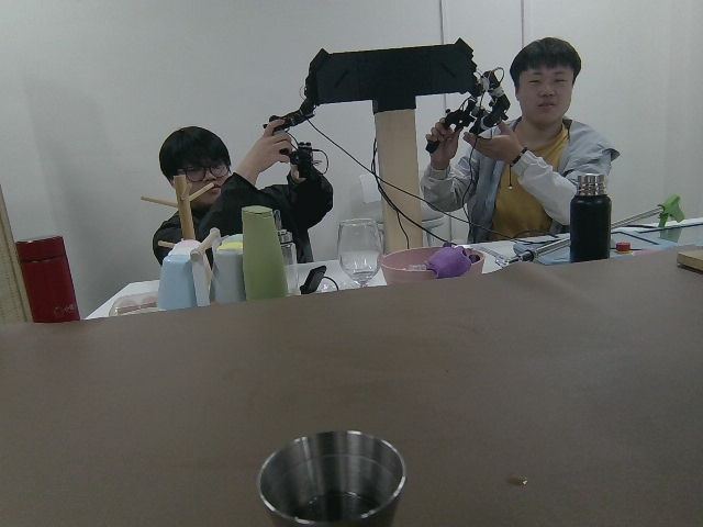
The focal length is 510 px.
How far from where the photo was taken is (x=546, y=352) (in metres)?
0.506

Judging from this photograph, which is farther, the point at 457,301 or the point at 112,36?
the point at 112,36

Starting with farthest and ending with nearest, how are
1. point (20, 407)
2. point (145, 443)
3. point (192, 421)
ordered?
point (20, 407), point (192, 421), point (145, 443)

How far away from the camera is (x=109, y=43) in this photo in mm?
2359

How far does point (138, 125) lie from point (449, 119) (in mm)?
1720

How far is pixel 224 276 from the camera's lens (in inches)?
33.38

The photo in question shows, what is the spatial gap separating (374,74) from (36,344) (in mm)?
980

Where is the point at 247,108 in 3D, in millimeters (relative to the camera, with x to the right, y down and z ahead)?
(-514, -780, 2515)

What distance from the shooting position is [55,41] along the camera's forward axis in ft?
7.625

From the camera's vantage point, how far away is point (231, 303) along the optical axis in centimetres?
76.9

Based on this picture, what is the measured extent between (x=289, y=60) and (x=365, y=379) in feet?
7.597

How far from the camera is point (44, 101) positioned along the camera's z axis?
7.781ft

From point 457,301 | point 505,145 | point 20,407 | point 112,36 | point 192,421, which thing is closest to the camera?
point 192,421

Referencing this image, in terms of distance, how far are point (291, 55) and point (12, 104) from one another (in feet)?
4.315

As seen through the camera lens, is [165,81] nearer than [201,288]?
No

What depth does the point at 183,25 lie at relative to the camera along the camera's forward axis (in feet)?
7.836

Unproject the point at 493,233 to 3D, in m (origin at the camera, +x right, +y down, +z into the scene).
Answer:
(0.494, -0.116, 1.783)

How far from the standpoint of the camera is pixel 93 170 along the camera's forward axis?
97.28 inches

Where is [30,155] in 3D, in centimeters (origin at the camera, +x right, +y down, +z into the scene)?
(-152.4, -52.7, 241.1)

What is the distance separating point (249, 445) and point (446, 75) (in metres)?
1.158

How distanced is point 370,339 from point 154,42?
91.80 inches

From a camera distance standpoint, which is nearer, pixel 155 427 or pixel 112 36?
pixel 155 427

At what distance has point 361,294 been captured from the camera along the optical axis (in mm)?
753
